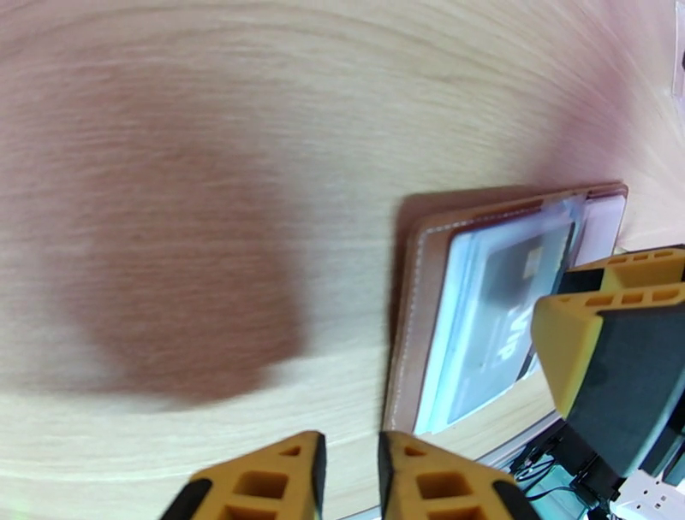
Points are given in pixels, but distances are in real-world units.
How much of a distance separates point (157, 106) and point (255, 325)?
0.057 metres

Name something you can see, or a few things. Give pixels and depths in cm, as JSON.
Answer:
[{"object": "table", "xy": [171, 282], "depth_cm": 7.3}]

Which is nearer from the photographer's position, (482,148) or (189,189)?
(189,189)

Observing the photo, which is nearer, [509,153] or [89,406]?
[89,406]

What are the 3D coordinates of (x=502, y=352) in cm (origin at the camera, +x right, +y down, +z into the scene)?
(6.3, 3.4, 13.3)

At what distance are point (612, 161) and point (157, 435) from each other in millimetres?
223

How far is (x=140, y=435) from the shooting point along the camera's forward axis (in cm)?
8.9

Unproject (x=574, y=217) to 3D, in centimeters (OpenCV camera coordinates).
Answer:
(9.1, -2.0, 12.1)

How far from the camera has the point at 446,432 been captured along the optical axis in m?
0.178

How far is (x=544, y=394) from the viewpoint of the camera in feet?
0.794

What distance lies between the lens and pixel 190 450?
0.101m

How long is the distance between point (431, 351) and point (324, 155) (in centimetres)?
7.0

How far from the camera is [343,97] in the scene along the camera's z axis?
0.231ft

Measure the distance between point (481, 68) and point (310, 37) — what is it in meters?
0.048

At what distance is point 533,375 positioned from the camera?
7.98 inches

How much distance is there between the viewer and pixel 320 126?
72mm

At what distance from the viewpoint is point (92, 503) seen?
9.3 centimetres

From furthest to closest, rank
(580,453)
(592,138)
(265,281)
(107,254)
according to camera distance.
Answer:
(580,453), (592,138), (265,281), (107,254)
